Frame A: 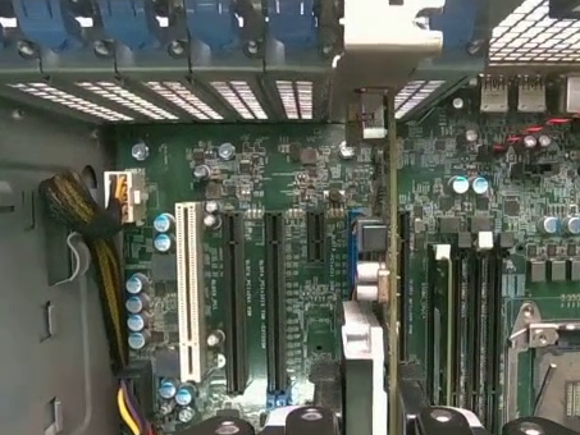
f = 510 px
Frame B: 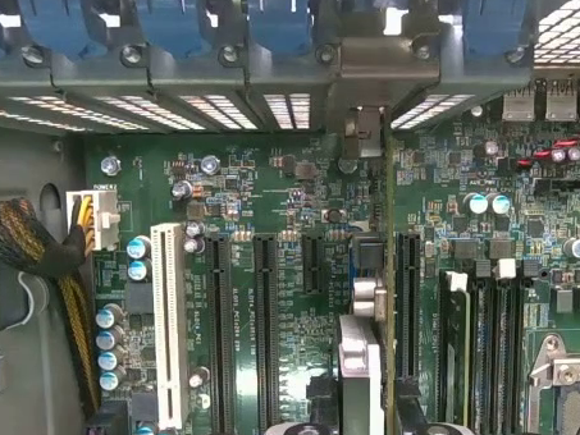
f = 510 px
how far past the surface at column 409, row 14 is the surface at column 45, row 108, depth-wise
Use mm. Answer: around 34 millimetres
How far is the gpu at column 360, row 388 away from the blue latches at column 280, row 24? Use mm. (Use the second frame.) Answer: around 91 millimetres
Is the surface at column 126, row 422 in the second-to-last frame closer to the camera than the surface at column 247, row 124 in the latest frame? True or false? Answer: false
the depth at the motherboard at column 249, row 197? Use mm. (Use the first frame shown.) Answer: around 250 millimetres
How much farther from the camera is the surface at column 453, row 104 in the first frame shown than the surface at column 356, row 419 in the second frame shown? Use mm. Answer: 107 millimetres
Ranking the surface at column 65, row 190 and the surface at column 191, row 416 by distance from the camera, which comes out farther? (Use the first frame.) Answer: the surface at column 191, row 416
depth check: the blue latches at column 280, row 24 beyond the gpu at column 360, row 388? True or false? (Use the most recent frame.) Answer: false
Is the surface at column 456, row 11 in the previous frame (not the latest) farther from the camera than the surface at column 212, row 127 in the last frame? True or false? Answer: false
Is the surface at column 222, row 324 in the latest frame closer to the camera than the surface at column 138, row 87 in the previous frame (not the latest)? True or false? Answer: false
